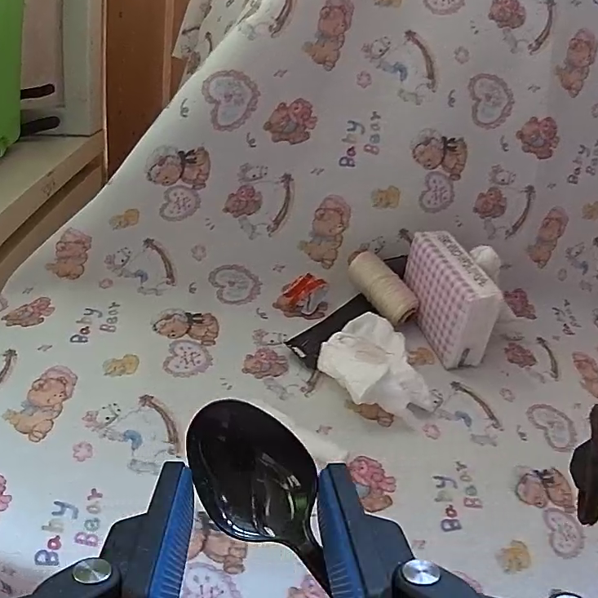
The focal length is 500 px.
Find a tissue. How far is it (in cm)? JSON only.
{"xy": [365, 357], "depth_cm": 24.7}
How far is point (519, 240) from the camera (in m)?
0.314
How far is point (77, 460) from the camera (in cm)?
20.5
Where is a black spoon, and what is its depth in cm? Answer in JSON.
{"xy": [252, 471], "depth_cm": 12.1}
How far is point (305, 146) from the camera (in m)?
0.292
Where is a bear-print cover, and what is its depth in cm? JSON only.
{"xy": [415, 41], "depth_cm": 24.8}
